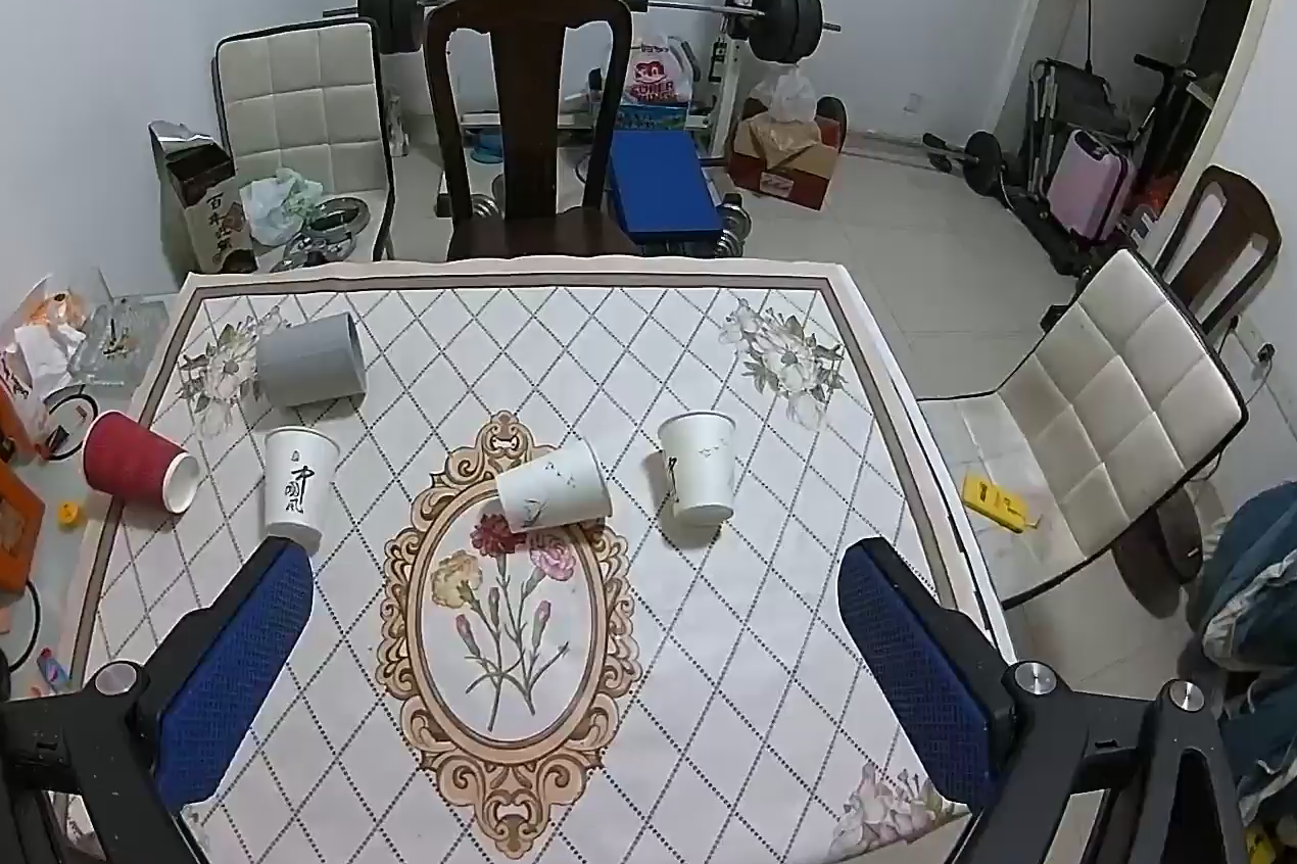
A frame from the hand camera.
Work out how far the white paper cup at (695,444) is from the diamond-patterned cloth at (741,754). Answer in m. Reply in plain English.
It comes to 0.275 m.
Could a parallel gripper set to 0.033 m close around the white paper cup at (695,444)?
No
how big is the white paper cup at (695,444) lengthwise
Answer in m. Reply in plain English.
Approximately 0.100 m.
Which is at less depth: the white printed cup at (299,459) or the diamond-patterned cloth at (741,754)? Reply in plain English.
Closer: the diamond-patterned cloth
